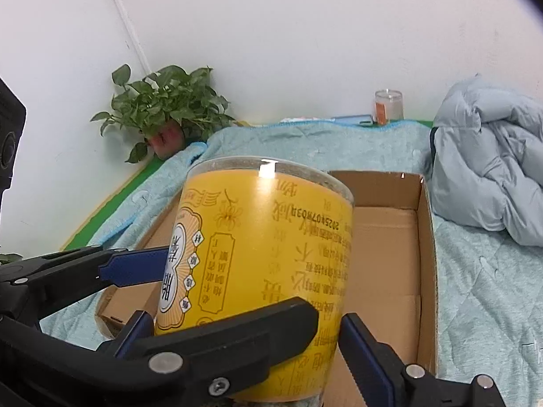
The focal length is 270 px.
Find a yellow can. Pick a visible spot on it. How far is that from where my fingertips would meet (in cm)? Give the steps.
Where the fingertips would meet: at (246, 312), depth ≈ 12.9 cm
Yellow can: at (260, 232), depth ≈ 9.7 cm
Forward = object depth - fingertip depth = 9.7 - 12.9 = -3.2 cm
Right of the fingertips ≈ 0.5 cm
Down from the fingertips ≈ -3.8 cm
Total distance = sqrt(forward^2 + right^2 + down^2) = sqrt((-3.2)^2 + 0.5^2 + (-3.8)^2) = 5.0 cm
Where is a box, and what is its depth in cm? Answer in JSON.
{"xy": [391, 290], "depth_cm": 31.6}
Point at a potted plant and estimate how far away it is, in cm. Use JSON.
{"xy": [175, 107], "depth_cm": 79.6}
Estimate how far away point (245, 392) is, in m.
0.085
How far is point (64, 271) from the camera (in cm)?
10.0
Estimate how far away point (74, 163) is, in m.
0.769
